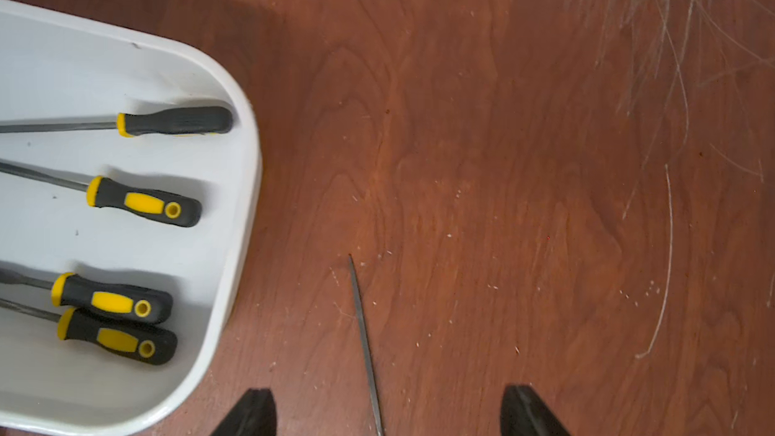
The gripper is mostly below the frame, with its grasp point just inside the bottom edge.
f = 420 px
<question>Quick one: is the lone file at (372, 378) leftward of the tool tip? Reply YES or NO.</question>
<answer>YES.</answer>
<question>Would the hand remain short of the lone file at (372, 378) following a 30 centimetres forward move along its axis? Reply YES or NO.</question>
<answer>NO.</answer>
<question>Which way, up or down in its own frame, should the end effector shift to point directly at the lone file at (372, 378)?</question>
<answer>Down.</answer>
